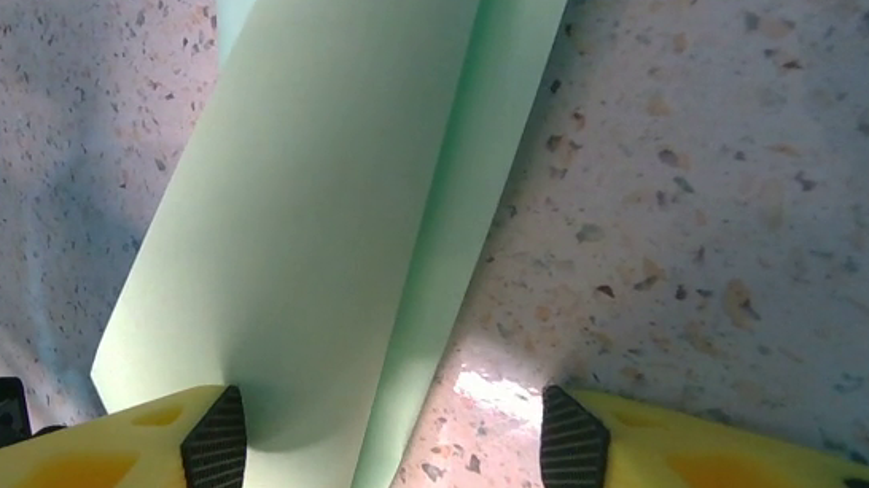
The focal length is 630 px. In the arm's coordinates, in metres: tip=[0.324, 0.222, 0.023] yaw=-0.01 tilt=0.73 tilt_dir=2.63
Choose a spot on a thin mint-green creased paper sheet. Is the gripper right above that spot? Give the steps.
Thin mint-green creased paper sheet: at (300, 275)
Where the gripper would land: (451, 380)
Gap right in the picture ≈ -0.012 m
Gap up in the picture ≈ 0.022 m
Picture right, in the arm's axes = (cos(yaw), sin(yaw)) = (cos(-0.01), sin(-0.01)) = (1.000, -0.010)
Picture up, in the arm's axes = (-sin(yaw), cos(yaw)) = (0.010, 1.000)
Move = gap right × picture right + gap up × picture up = -0.012 × (1.000, -0.010) + 0.022 × (0.010, 1.000) = (-0.012, 0.022) m
New position = tip + move = (0.324, 0.222) + (-0.012, 0.022) = (0.312, 0.244) m
Distance to move = √((-0.012)² + 0.022²) = 0.025 m
Lined up (within 0.02 m)? 0.025 ≥ 0.02, so no
